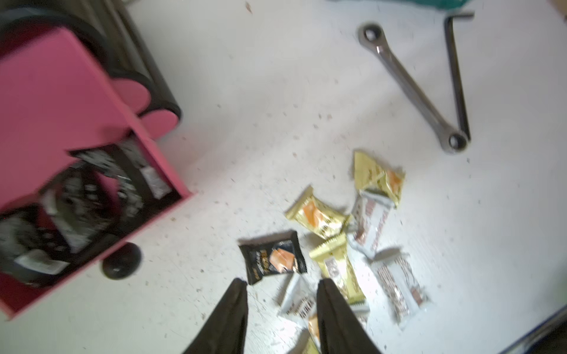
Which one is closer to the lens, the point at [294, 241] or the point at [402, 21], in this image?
The point at [294, 241].
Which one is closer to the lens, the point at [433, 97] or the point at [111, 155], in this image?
The point at [111, 155].
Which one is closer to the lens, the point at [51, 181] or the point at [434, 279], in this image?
The point at [51, 181].
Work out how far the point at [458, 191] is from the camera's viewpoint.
28.7cm.
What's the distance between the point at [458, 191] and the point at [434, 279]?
12.2cm.
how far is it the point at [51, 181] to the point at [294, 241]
25.4cm.
